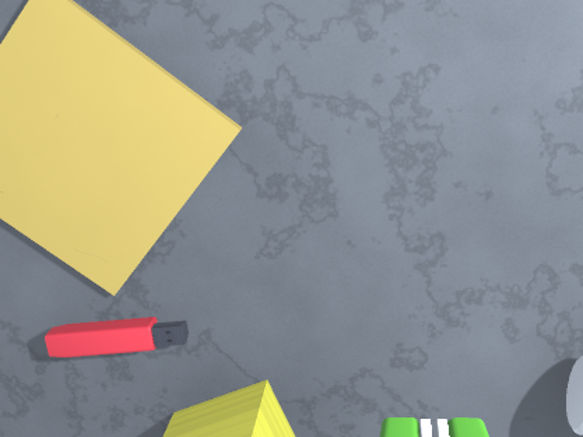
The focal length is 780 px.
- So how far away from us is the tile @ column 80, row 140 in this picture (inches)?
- The tile @ column 80, row 140 sits about 11.6 in away.
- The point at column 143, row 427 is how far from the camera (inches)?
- Depth: 13.3 in.
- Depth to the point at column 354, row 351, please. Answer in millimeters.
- It's roughly 315 mm from the lens.
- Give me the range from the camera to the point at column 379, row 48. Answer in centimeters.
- Looks like 27.4 cm.
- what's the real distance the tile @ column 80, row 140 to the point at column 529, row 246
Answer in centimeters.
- I'd say 17.1 cm.
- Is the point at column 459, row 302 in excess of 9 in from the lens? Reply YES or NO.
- YES
